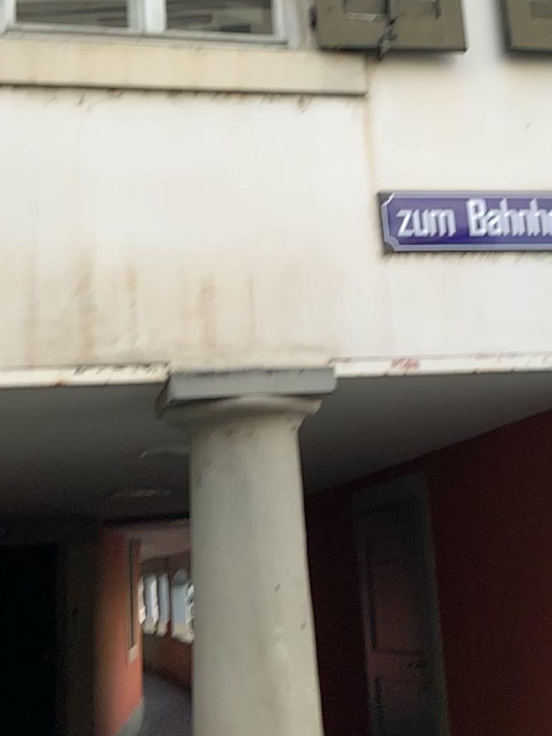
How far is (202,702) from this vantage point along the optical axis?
348cm

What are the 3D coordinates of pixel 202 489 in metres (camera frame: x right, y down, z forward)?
(-0.22, 0.36, 3.62)

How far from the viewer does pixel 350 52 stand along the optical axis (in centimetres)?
382

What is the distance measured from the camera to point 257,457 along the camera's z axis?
139 inches

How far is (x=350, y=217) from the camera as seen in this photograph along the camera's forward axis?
3.74 metres

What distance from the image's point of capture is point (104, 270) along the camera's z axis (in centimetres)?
356

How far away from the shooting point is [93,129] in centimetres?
365

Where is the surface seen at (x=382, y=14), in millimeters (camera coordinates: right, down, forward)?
(358, -1196, 3851)

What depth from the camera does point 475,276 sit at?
3782mm

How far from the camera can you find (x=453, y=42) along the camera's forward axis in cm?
391

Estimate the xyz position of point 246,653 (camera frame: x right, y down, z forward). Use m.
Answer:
(-0.08, 0.81, 3.45)

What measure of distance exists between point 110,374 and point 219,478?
17.7 inches

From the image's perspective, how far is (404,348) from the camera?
12.1 feet
